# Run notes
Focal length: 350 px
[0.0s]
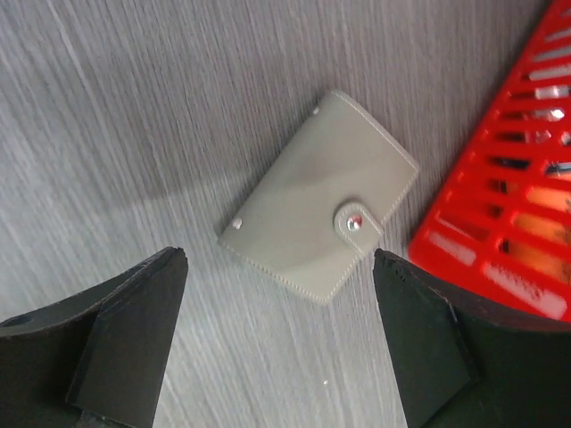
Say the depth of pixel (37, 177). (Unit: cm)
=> 15.9cm.
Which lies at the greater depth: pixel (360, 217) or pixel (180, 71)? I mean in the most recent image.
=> Pixel (360, 217).
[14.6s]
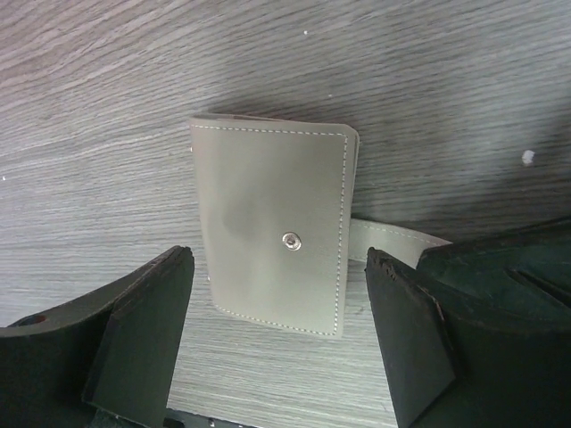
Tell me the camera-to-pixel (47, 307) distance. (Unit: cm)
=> 30.2cm.
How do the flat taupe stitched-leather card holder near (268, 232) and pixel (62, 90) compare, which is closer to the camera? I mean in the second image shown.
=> The flat taupe stitched-leather card holder near (268, 232).
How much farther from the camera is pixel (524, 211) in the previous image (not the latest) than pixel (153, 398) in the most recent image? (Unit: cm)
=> 7.2cm.
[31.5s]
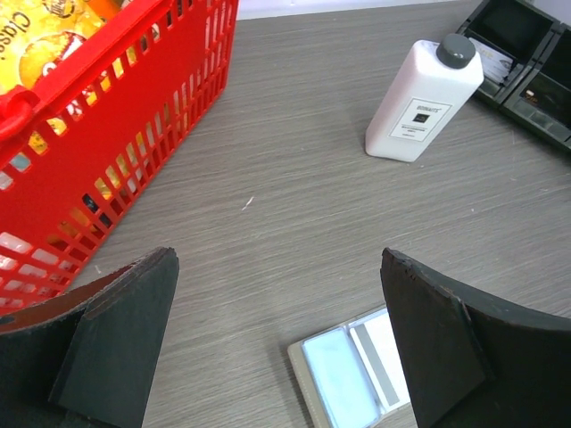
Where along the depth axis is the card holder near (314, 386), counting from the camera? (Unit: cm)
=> 33.4cm.
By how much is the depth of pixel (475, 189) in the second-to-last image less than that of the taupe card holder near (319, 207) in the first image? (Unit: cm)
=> 5.7cm.
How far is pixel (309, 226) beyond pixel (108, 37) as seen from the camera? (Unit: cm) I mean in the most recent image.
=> 21.5cm.
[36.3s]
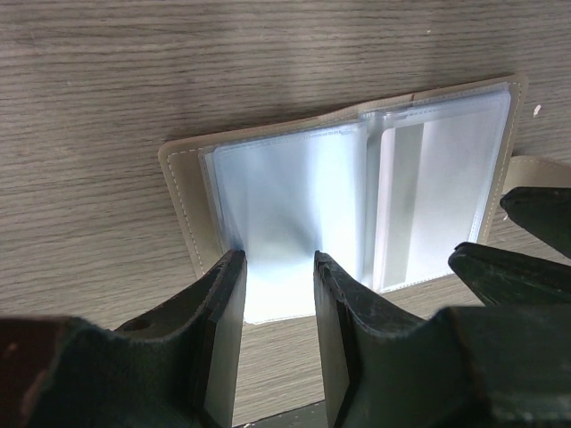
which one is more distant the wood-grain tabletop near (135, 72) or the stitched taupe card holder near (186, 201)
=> The stitched taupe card holder.
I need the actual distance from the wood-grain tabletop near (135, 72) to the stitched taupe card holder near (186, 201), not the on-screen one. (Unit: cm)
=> 4.8cm.
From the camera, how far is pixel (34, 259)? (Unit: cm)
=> 13.0cm.
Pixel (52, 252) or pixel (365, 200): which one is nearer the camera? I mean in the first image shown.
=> Pixel (52, 252).
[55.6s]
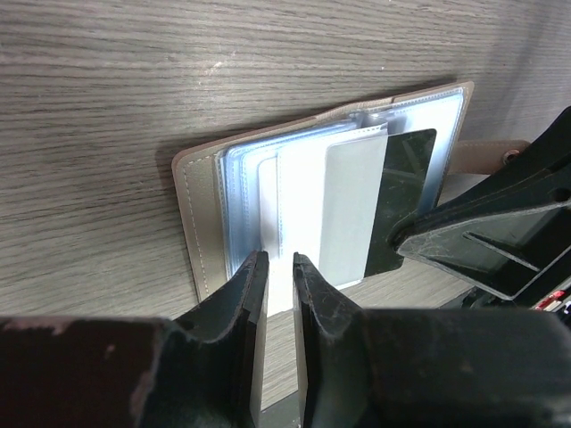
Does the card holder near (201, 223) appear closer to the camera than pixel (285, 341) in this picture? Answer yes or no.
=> Yes.
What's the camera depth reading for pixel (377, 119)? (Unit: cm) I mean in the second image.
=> 14.1cm.
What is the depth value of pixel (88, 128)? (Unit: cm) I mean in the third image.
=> 26.0cm.
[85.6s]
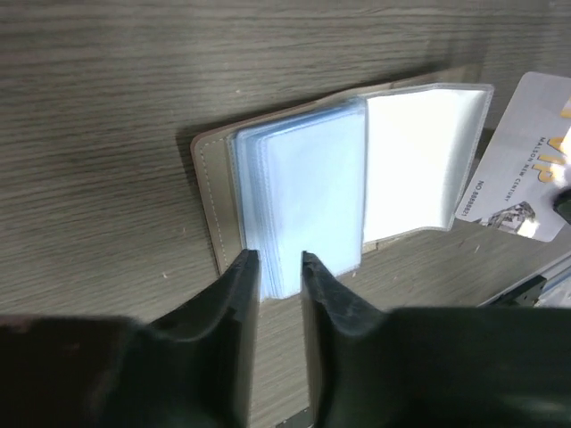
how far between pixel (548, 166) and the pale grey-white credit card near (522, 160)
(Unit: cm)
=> 1.2cm.
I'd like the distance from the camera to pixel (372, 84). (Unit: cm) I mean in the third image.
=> 55.3cm.
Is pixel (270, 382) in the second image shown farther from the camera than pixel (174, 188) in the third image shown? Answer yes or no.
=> No.
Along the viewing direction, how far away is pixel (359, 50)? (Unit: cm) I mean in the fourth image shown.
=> 12.7cm.
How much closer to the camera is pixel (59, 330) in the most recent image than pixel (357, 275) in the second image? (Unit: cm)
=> 14.3cm.
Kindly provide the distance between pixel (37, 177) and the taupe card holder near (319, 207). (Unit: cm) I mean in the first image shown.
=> 13.8cm.
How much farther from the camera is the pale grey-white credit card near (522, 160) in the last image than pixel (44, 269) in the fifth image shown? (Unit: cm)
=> 6.6cm.
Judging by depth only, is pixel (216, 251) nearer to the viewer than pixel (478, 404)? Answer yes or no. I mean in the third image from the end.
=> No.
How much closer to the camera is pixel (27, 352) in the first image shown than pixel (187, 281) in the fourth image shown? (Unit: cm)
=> 9.9cm.
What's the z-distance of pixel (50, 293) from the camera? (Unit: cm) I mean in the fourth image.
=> 13.9cm.
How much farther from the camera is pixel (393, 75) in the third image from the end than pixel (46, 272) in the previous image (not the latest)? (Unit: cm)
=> 2.6cm.
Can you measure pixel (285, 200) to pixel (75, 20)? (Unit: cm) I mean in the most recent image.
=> 9.6cm.
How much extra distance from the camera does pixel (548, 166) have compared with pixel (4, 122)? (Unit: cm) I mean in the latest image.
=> 7.1cm.
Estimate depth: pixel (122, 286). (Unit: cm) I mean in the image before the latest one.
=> 12.9cm.
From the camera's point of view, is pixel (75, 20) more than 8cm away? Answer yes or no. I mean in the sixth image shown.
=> Yes.
